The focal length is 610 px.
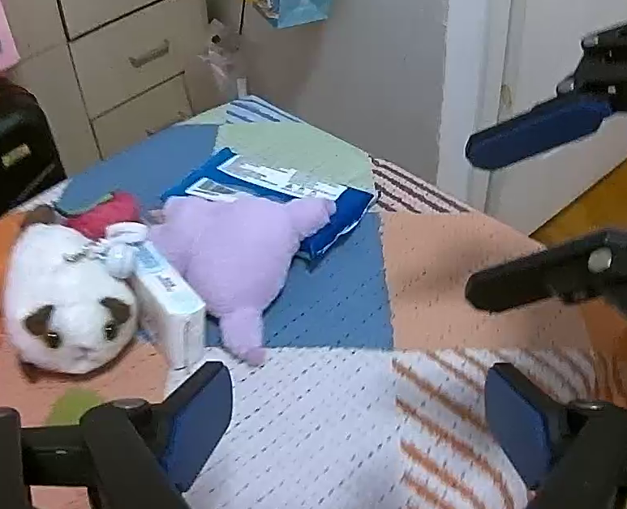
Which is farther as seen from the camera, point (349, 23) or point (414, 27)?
point (349, 23)

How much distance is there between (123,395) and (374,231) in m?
0.192

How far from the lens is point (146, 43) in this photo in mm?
1197

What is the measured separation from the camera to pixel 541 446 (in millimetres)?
109

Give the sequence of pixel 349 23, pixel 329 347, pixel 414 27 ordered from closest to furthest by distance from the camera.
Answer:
pixel 329 347
pixel 414 27
pixel 349 23

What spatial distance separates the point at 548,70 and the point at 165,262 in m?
0.896

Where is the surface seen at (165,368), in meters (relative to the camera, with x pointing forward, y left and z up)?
(0.325, 0.082, -0.063)

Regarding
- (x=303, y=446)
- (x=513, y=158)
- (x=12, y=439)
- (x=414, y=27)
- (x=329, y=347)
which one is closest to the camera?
(x=12, y=439)

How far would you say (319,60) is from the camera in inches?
42.79

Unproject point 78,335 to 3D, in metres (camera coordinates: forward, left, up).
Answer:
(0.291, 0.120, -0.042)

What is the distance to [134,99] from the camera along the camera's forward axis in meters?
1.245

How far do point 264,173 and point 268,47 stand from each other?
2.798ft

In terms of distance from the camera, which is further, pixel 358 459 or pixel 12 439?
pixel 358 459

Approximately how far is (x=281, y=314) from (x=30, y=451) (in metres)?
0.258

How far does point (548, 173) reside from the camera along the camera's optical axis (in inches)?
47.40

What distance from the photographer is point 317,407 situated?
0.301 meters

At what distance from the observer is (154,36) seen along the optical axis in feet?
3.953

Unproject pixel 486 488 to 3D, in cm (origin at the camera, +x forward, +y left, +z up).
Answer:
(25.9, -7.9, -11.0)

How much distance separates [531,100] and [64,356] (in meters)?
0.942

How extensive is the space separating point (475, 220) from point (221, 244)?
6.92 inches

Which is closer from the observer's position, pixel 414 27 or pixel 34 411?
pixel 34 411

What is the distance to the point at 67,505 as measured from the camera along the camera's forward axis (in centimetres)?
27.1

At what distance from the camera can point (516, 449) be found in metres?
0.125
